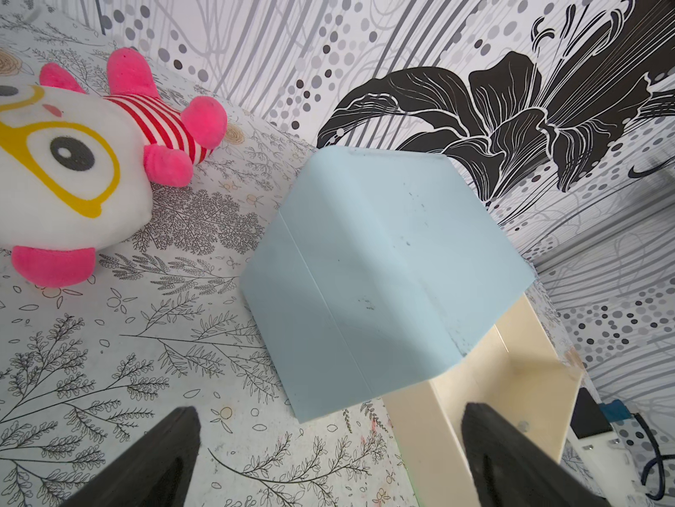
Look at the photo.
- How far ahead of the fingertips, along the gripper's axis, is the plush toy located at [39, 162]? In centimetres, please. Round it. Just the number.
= 11
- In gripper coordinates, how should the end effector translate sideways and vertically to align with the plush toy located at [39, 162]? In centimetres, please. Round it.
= 17 to the left / 6 up
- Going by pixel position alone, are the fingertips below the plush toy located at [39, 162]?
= yes
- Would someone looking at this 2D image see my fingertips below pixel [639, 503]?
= no
